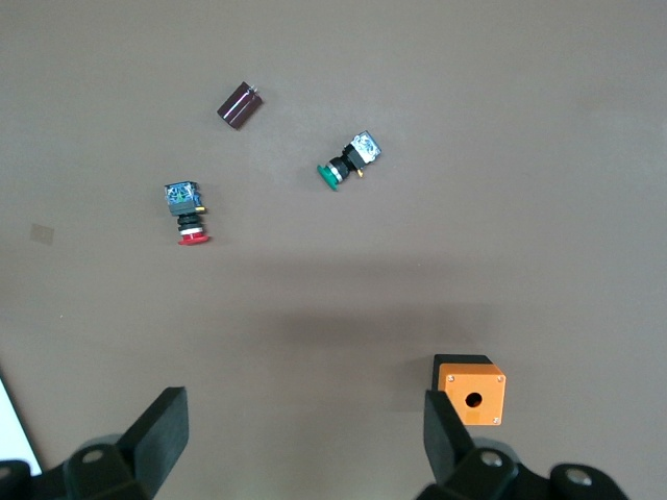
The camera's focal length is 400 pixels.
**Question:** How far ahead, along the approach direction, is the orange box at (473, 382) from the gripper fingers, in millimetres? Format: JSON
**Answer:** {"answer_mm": 331}

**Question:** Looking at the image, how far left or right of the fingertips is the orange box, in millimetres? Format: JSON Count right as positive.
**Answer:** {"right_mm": 189}

